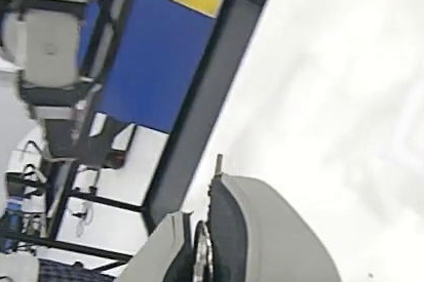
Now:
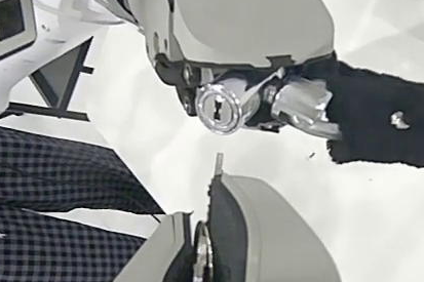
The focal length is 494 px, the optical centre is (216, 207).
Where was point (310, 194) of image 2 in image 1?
out of view
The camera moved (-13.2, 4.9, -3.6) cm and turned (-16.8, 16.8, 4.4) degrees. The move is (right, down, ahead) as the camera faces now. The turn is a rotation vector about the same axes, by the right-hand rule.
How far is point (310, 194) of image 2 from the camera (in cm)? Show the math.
Match in image 1: out of view, so can't triangulate
Estimated depth ≈ 55.8 cm
